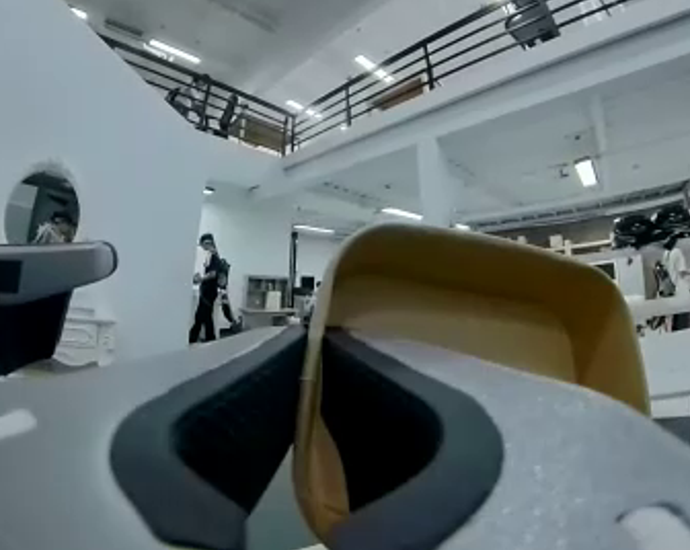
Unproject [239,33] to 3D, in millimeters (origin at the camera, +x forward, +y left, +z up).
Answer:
(4843, 2161, 4838)

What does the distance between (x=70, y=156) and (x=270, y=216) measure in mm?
4200

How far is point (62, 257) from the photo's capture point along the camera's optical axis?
0.148m

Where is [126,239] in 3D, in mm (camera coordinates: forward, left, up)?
(1732, 1391, 156)

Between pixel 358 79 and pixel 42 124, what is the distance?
3470 mm

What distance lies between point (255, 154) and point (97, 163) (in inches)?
107.74

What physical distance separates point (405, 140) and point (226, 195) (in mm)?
3330

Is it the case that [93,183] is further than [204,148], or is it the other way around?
[204,148]

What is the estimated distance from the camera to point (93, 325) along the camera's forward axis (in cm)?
130.6

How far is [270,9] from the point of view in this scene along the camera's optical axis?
424.8 cm

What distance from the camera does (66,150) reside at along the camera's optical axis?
1.357 m

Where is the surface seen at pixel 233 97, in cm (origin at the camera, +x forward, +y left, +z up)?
(387.3, 166.0, 255.4)

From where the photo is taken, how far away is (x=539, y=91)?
1929 millimetres

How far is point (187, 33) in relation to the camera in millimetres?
4682

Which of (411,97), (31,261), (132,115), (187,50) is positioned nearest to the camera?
(31,261)

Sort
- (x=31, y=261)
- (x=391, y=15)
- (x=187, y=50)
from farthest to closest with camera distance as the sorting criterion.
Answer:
(x=187, y=50) > (x=391, y=15) > (x=31, y=261)

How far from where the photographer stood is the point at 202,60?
18.171 feet

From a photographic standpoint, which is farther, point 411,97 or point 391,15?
point 391,15

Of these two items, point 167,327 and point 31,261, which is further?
point 167,327

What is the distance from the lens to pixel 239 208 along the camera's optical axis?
16.652ft

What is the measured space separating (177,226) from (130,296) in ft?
1.889

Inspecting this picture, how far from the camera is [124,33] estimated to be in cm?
422.4

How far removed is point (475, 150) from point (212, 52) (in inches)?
237.67
